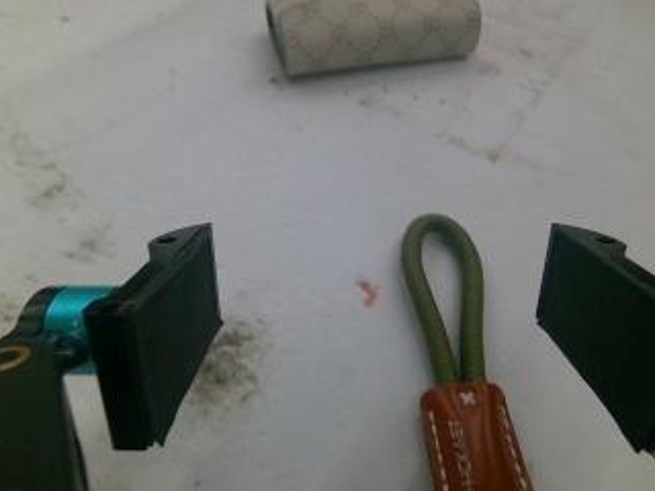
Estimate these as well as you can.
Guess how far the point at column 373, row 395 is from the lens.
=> ~134 millimetres
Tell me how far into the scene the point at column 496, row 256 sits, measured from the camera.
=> ~166 millimetres
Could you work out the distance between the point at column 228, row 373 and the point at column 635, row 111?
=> ~233 millimetres
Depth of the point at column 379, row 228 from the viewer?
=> ~175 millimetres
